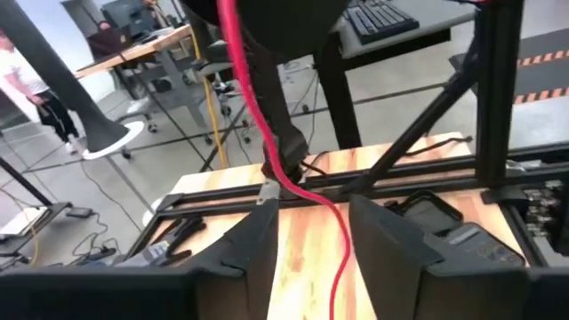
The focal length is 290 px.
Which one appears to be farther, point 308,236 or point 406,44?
point 406,44

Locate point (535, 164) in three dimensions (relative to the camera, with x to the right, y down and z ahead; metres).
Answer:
(0.431, 0.002, 0.493)

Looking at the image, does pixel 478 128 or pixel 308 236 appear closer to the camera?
pixel 478 128

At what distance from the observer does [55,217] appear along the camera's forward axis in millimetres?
2644

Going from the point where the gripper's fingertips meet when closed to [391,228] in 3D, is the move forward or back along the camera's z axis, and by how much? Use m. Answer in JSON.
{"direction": "back", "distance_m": 0.031}

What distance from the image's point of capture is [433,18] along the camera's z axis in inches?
31.22

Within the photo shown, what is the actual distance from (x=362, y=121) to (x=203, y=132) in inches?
68.92

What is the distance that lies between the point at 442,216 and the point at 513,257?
4.47 inches

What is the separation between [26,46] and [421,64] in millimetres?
2967

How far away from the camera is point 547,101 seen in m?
1.714

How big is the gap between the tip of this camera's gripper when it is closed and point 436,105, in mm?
406

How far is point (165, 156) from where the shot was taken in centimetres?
312.2

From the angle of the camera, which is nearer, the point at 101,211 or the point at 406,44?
the point at 406,44

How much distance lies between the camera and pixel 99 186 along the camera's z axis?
3.065 m

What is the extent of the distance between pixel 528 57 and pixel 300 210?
2580 millimetres

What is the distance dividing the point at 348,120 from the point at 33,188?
9.898ft

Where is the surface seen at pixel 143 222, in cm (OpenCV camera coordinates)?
(-110.8, 46.3, 221.6)

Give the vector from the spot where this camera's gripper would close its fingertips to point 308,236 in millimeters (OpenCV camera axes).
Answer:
(32, 120, 439)

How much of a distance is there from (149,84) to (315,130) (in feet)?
7.611

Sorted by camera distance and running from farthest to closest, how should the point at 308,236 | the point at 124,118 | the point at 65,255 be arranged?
the point at 124,118
the point at 65,255
the point at 308,236

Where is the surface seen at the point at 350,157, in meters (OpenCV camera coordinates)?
(0.154, -0.012, 0.696)

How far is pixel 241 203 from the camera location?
0.673 m

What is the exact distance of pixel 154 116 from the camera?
3861mm

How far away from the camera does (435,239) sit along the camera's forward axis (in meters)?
0.072

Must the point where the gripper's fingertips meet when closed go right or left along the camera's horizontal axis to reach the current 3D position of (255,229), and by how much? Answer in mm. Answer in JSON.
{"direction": "left", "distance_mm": 18}

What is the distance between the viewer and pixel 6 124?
3.922 metres

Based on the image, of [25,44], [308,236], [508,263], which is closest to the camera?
[508,263]
